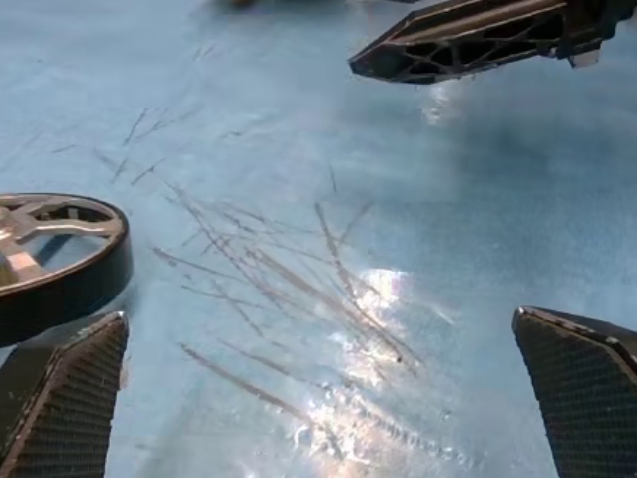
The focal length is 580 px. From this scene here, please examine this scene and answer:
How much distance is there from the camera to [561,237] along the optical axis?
226 mm

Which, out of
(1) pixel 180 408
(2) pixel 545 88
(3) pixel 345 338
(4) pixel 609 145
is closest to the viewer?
(1) pixel 180 408

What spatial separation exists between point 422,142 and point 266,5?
197 millimetres

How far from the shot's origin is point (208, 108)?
28.7 centimetres

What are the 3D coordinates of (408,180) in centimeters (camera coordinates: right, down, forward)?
(3.7, -2.4, 24.9)

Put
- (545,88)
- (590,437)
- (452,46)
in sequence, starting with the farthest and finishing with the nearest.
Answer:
(545,88)
(452,46)
(590,437)

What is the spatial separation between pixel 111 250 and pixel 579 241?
16.9cm

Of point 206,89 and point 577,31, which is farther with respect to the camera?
point 206,89

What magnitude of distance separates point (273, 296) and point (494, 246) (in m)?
0.085

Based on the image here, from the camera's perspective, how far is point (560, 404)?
9.4cm

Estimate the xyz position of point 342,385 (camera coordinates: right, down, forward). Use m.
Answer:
(0.007, 0.042, 0.165)

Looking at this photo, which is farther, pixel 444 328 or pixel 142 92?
pixel 142 92

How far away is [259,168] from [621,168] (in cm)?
16.0

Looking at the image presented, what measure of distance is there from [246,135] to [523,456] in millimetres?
181

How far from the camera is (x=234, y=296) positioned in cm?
19.0

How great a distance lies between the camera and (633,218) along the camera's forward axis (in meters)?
0.238

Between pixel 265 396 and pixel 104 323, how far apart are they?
0.256 feet

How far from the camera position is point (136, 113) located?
0.919 ft

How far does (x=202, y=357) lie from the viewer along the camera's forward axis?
0.556 ft

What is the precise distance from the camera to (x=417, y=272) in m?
0.205

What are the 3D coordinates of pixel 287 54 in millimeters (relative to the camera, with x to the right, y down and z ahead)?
(-19, -107, 345)

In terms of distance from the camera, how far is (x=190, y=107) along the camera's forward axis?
0.287m

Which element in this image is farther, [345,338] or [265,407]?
[345,338]
